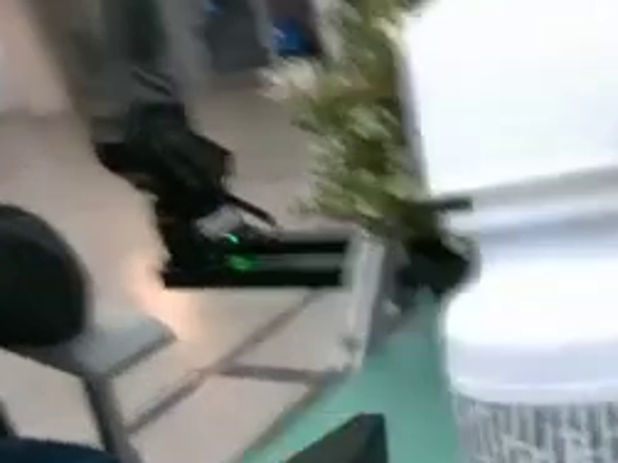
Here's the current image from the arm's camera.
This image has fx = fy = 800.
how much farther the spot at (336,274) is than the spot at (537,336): 56.5 centimeters
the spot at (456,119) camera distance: 6.8 centimeters
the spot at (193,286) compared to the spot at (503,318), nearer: The spot at (503,318)
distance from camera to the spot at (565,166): 6.3 centimeters
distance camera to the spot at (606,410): 6.4 centimeters
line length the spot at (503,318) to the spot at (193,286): 63.8 centimeters
